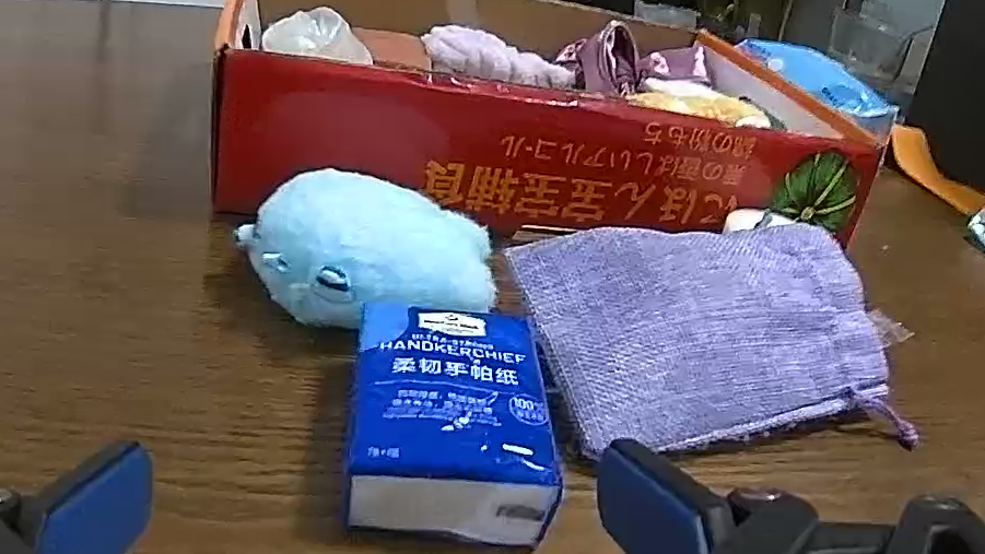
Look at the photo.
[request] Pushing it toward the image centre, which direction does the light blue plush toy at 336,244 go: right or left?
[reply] Right
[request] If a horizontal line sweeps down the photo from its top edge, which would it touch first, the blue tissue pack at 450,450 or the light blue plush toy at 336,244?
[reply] The light blue plush toy
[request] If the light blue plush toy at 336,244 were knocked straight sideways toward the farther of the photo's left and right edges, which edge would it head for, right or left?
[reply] Right
